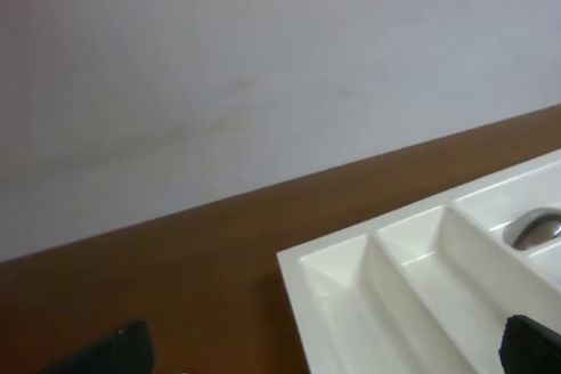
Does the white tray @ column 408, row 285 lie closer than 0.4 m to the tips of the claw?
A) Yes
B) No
A
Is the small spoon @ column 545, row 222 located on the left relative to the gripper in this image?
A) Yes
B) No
B
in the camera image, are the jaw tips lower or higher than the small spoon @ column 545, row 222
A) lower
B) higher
A
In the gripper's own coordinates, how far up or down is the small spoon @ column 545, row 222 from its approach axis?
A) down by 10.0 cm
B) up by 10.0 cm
A
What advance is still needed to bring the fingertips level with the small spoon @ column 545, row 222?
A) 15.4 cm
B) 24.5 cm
B
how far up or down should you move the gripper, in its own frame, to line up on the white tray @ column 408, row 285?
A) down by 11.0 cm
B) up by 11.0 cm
A
